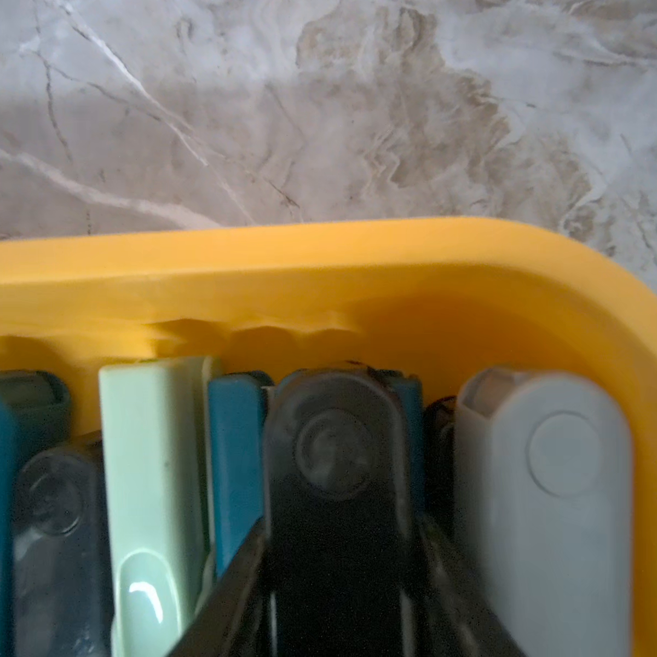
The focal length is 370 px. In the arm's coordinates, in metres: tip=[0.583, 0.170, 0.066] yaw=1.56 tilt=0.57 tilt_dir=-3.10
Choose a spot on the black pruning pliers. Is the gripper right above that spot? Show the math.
Black pruning pliers: at (333, 455)
Going straight down, the gripper lands at: (348, 536)
Gap right in the image ≈ -0.002 m
Gap up in the image ≈ 0.025 m
Image right, in the arm's axes = (cos(yaw), sin(yaw)) = (cos(1.56), sin(1.56)) = (0.011, 1.000)
Image up, in the arm's axes = (-sin(yaw), cos(yaw)) = (-1.000, 0.011)
Move = gap right × image right + gap up × image up = -0.002 × (0.011, 1.000) + 0.025 × (-1.000, 0.011) = (-0.025, -0.002) m
Target = tip + move = (0.583, 0.170) + (-0.025, -0.002) = (0.558, 0.168) m
Length of the move = √((-0.025)² + (-0.002)²) = 0.025 m
Lined up (within 0.02 m)? 0.025 ≥ 0.02, so no
